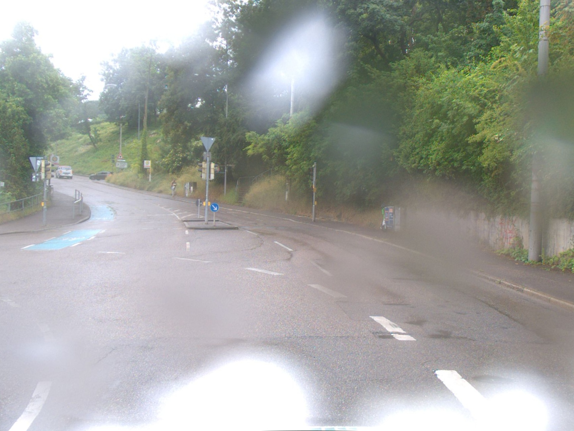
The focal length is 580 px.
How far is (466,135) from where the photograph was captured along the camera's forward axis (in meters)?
19.1

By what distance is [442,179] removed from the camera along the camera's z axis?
2159 cm

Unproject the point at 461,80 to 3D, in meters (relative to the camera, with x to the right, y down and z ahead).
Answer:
(5.81, -4.28, 19.06)

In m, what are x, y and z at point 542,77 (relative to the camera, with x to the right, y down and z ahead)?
(6.05, -3.11, 13.49)

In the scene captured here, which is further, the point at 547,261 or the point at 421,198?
the point at 421,198

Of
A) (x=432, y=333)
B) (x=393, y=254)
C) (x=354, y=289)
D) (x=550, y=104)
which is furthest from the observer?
(x=393, y=254)

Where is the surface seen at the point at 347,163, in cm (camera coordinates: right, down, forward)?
(330, -267, 3151)

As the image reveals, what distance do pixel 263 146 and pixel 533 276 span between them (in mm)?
30598

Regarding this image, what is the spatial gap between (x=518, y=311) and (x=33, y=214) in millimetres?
31656

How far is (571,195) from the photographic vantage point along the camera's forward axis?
1380 cm

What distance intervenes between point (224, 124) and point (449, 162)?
114ft

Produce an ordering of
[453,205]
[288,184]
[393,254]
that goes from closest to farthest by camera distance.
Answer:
[393,254] → [453,205] → [288,184]

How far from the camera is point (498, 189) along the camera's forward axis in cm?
1773

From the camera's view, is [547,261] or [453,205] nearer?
[547,261]

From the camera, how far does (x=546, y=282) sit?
11.3 meters

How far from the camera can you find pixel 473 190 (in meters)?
20.0

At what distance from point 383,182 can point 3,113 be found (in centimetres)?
2177

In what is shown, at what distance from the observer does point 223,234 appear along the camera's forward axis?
24385 millimetres

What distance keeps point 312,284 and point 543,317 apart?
4.23 m

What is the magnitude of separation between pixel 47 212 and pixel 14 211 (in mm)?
4313

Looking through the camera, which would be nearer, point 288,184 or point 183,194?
point 288,184

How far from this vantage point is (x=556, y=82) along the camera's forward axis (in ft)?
43.3

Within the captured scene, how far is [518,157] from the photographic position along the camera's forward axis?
16.0 meters
